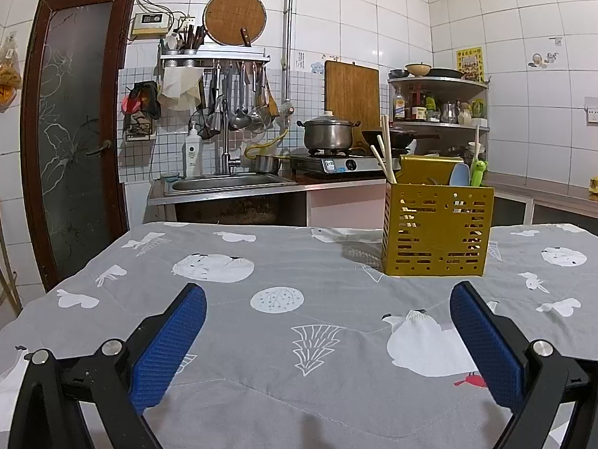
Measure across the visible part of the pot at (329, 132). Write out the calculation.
True size ≈ 23.8 cm
Edge pixels: (304, 133), (352, 132)
Apparent size = √((352 − 304)² + (133 − 132)²) = 48 px
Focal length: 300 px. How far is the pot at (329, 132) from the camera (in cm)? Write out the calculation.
Depth = focal length × true size ÷ apparent size = 300 × 23.8 ÷ 48 = 148.8 cm
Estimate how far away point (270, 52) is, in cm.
156.3
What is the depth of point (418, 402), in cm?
17.9
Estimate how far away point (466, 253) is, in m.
0.39
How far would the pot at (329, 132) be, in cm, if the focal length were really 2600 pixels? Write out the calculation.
Depth = focal length × true size ÷ apparent size = 2600 × 23.8 ÷ 48 = 1289.2 cm
